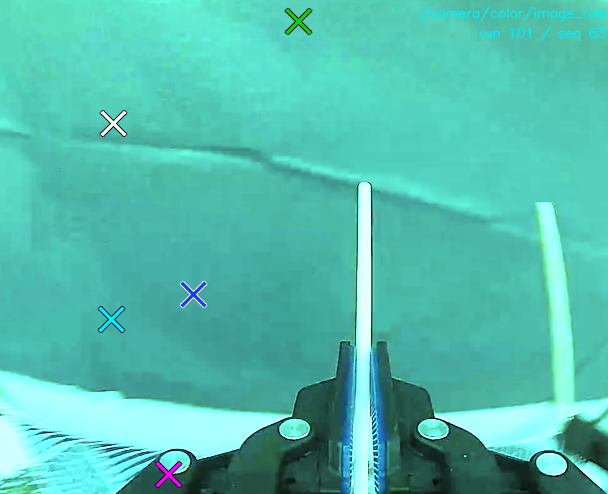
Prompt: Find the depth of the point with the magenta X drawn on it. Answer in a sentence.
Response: The depth of the point with the magenta X drawn on it is 2.6 inches.

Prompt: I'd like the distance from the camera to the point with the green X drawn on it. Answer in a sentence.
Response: Judging by eye, the point with the green X drawn on it is 8.8 inches from the camera.

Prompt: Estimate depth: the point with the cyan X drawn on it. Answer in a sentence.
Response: From the viewpoint of this photo, the point with the cyan X drawn on it is 13.2 inches away.

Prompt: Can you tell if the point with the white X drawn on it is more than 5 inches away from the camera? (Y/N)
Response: Y.

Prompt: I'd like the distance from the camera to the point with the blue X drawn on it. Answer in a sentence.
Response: The depth of the point with the blue X drawn on it is 12.9 inches.

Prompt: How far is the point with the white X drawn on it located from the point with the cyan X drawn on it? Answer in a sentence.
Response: The point with the white X drawn on it and the point with the cyan X drawn on it sit about 7.4 inches from each other.

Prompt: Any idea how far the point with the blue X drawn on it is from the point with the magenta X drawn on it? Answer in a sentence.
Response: The vector from the point with the blue X drawn on it to the point with the magenta X drawn on it has a length of 10.7 inches.

